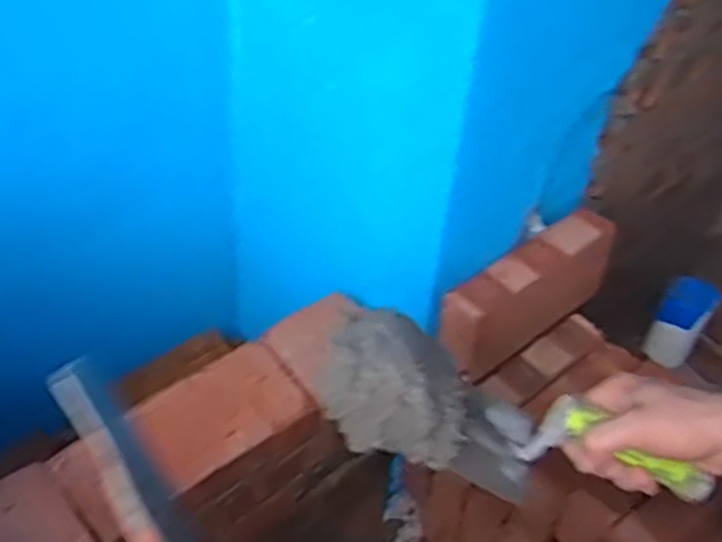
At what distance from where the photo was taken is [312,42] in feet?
2.385

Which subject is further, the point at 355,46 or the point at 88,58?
the point at 88,58

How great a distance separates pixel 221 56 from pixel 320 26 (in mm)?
140

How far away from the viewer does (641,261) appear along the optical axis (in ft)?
4.646

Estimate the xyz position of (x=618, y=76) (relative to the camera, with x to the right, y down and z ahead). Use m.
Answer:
(0.261, -0.196, 0.772)

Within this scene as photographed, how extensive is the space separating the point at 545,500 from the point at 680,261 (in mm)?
788

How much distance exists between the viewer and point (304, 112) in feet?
2.542

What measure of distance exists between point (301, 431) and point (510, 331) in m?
0.226

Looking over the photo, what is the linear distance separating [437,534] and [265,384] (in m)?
0.397

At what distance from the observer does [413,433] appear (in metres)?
0.557

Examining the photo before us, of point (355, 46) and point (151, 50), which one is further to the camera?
point (151, 50)

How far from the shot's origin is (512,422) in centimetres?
62.9

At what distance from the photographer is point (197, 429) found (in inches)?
27.60

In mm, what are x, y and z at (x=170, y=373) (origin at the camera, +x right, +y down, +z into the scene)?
(-249, 134, 1024)

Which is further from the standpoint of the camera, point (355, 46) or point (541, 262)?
point (541, 262)

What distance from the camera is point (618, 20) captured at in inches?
28.57

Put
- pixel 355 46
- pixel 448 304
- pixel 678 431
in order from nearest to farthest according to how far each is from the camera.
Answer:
pixel 678 431 → pixel 355 46 → pixel 448 304

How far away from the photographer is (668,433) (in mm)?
524

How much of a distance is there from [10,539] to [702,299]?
98.3 centimetres

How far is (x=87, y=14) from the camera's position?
743 mm

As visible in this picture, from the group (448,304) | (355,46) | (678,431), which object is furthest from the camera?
(448,304)

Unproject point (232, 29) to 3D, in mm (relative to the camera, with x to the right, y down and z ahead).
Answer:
(-130, -245, 783)

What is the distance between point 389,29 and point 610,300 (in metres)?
0.947
